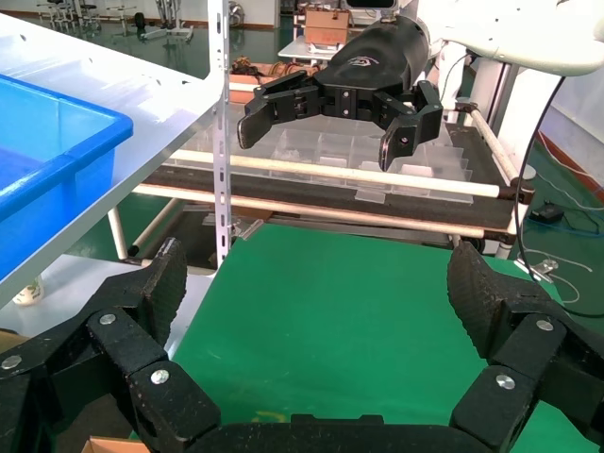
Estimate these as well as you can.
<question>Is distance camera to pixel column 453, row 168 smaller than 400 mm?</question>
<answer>Nope</answer>
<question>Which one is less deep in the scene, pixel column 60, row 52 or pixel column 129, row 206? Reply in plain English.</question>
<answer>In the depth comparison of pixel column 60, row 52 and pixel column 129, row 206, the closer one is pixel column 60, row 52.</answer>
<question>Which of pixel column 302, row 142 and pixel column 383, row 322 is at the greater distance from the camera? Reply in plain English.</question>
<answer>Checking pixel column 302, row 142 against pixel column 383, row 322, the farther from the camera turns out to be pixel column 302, row 142.</answer>
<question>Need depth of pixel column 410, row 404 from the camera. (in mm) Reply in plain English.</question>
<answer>In this image, the depth of pixel column 410, row 404 is roughly 504 mm.</answer>
